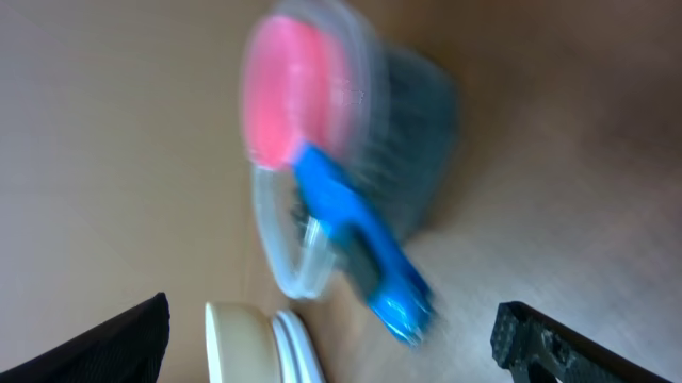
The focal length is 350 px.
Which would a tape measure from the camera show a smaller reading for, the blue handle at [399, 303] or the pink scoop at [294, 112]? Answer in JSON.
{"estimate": "the blue handle"}
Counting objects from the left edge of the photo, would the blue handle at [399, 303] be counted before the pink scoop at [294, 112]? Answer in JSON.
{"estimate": "no"}
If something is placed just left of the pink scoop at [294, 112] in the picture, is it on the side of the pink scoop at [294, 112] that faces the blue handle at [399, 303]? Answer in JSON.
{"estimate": "no"}
